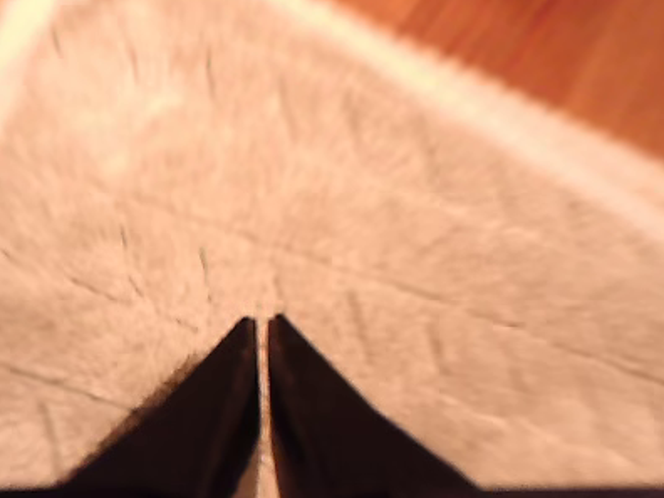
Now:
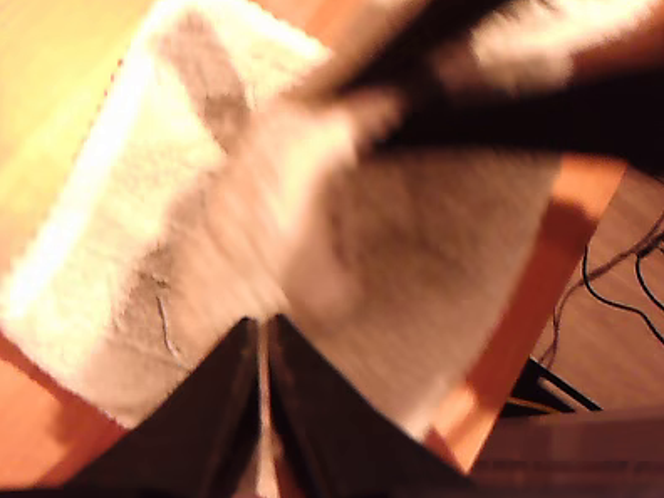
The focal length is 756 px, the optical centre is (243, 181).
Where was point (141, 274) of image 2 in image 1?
hidden
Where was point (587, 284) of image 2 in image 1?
hidden
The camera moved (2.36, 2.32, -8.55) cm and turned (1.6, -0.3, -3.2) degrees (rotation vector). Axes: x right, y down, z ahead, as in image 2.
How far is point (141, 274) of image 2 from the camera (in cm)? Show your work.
Same point in image 1: hidden, so can't triangulate
Estimated depth: about 24.4 cm
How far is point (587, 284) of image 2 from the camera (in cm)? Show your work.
Same point in image 1: hidden, so can't triangulate
Estimated depth: about 123.2 cm
